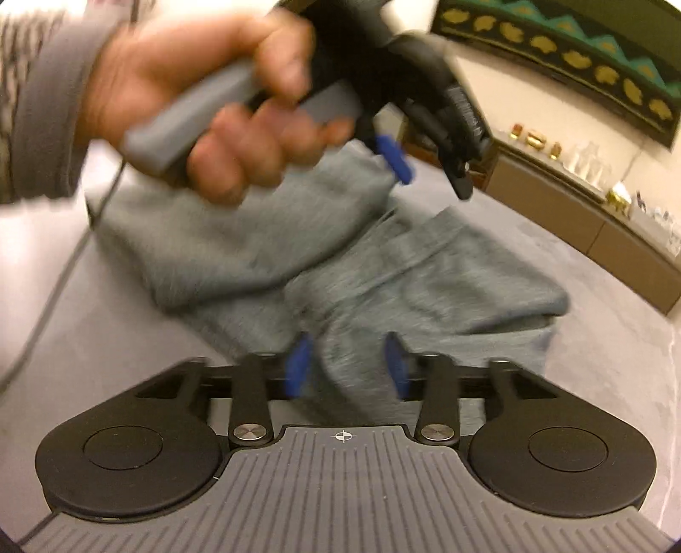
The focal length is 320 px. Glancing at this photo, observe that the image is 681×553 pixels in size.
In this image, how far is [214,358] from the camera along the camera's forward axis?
0.18 metres

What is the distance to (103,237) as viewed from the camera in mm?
223

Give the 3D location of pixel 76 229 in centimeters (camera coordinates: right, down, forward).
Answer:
(-26.9, -4.9, 22.9)

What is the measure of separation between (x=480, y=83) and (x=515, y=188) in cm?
66.4

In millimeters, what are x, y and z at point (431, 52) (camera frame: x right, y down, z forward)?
(42, -111, 124)

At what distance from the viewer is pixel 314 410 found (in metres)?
0.15

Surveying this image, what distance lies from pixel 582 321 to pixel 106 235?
49.4cm

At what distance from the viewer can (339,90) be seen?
14.8cm

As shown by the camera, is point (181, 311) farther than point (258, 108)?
Yes

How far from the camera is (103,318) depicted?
17.1cm

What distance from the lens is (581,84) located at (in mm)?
970

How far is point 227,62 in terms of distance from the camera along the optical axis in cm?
11.5

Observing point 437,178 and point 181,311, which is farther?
point 437,178

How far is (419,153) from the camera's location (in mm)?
1462

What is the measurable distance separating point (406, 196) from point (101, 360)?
1.258 feet

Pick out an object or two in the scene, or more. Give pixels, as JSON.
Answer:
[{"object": "grey garment", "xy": [383, 272]}]

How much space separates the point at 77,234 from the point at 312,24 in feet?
0.91
